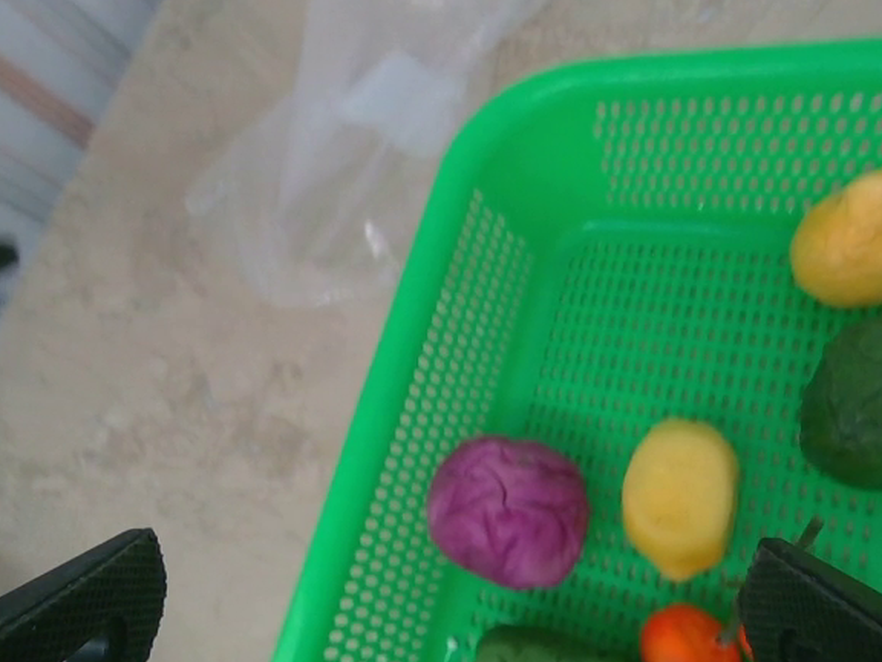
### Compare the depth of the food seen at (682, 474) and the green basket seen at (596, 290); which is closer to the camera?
the food

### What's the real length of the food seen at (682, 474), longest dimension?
~6.9 centimeters

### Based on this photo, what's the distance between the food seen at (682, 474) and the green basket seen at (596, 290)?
~13.2 centimeters

